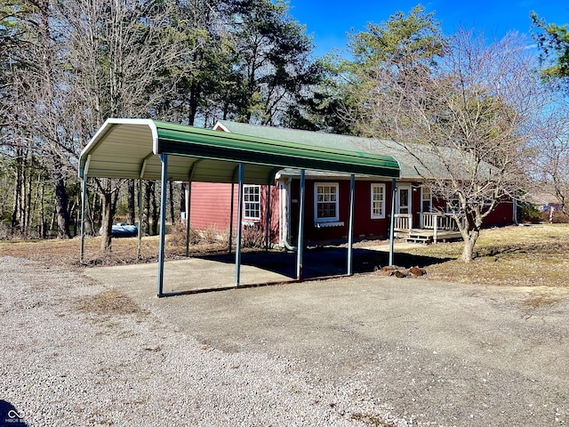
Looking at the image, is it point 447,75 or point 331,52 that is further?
point 331,52

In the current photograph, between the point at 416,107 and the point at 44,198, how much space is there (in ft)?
85.9

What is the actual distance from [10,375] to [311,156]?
6.48 metres

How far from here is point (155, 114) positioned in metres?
23.5

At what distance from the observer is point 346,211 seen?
17234 millimetres

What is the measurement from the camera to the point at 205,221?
1902cm

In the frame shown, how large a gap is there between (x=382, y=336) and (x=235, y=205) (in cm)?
1213

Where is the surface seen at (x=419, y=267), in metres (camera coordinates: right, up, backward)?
(3.62, -1.45, -11.20)

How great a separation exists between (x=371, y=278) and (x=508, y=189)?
19.7 feet

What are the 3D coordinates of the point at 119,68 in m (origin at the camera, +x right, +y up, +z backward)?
(-5.32, 4.66, -13.44)

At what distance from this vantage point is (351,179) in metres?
9.67

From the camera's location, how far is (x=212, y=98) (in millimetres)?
28062

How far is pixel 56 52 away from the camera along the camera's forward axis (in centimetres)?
1509

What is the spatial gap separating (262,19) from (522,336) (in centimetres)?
2886

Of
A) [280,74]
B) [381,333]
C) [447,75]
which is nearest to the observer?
[381,333]

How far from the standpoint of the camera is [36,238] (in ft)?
61.7

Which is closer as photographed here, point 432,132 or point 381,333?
point 381,333

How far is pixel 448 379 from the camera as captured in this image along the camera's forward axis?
4.11 m

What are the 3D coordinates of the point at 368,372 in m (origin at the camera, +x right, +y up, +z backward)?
(0.86, -1.63, -4.27)

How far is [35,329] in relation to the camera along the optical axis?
5562 mm

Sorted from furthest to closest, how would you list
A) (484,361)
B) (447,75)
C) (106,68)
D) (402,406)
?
1. (106,68)
2. (447,75)
3. (484,361)
4. (402,406)

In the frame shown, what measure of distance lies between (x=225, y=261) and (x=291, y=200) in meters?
4.16

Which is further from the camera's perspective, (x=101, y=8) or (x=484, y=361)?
(x=101, y=8)
